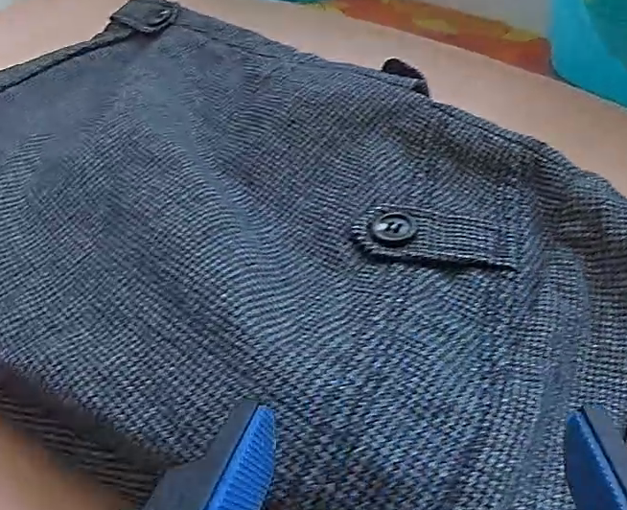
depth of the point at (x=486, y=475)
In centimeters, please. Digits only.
15.1
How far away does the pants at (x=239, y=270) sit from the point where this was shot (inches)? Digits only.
8.6
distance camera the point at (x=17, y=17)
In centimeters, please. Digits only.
49.3
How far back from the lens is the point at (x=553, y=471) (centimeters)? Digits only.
15.3
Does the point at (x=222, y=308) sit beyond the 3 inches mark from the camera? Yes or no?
Yes
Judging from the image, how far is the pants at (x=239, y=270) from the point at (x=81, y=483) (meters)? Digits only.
0.098
